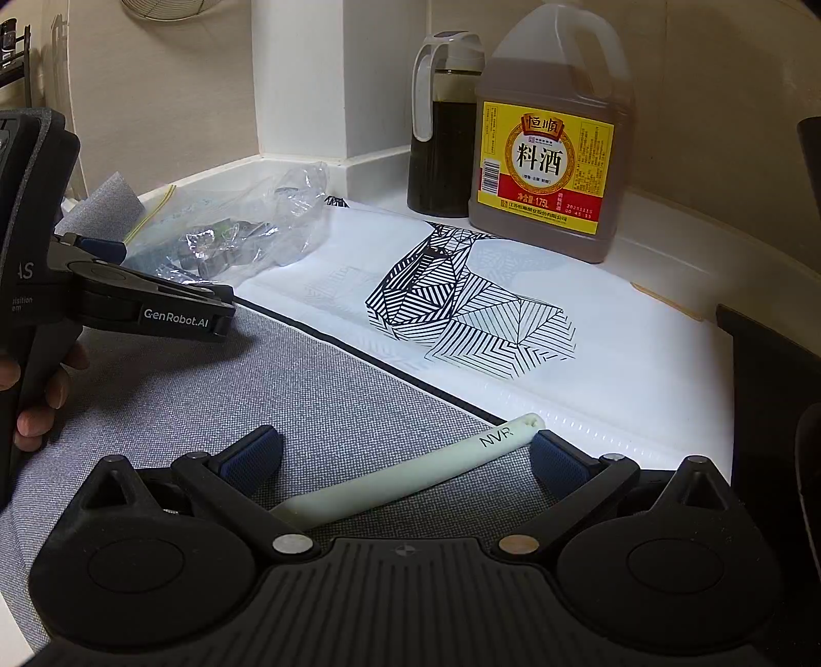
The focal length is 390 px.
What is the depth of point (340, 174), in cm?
35.6
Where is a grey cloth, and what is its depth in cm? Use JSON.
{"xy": [152, 401], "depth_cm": 15.8}
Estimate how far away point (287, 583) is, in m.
0.046
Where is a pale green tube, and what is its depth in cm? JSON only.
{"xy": [340, 501], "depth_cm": 11.3}
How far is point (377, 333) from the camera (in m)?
0.202
